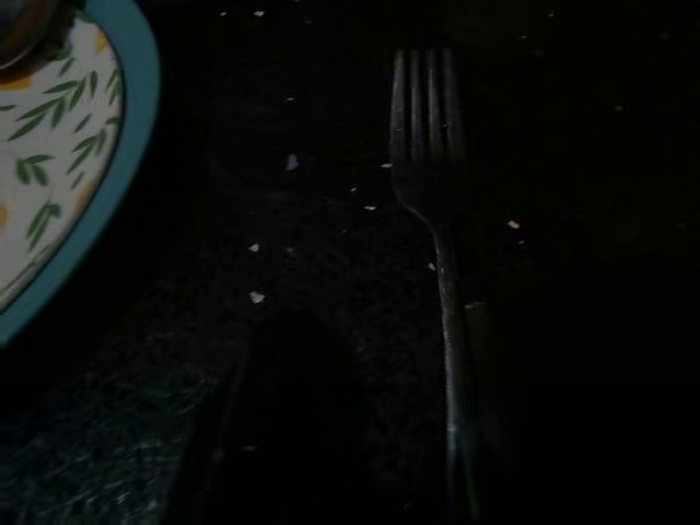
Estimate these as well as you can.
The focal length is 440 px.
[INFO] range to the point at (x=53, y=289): 100 millimeters
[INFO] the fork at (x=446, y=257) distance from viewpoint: 110 millimeters
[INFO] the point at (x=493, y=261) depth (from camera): 109 millimeters
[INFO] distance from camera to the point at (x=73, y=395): 106 millimeters
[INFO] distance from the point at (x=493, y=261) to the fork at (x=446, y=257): 12 millimeters
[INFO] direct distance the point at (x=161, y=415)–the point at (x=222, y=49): 129 millimeters
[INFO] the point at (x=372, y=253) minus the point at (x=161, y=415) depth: 21 millimeters
